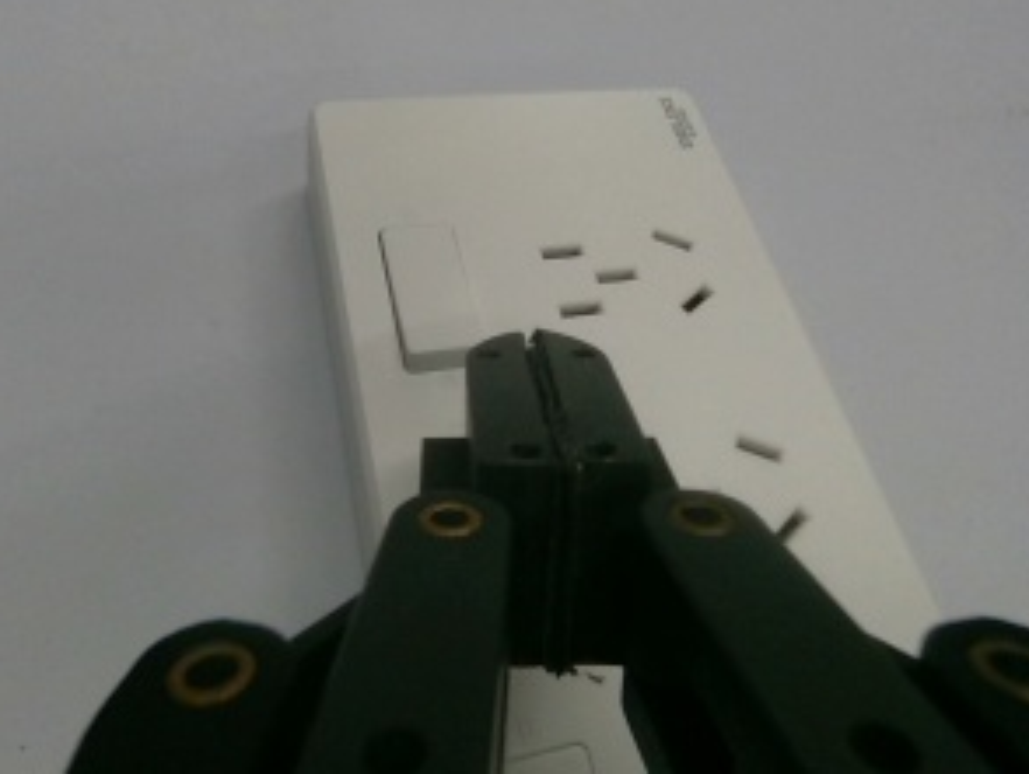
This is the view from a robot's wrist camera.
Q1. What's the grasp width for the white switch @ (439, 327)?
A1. 0.014 m

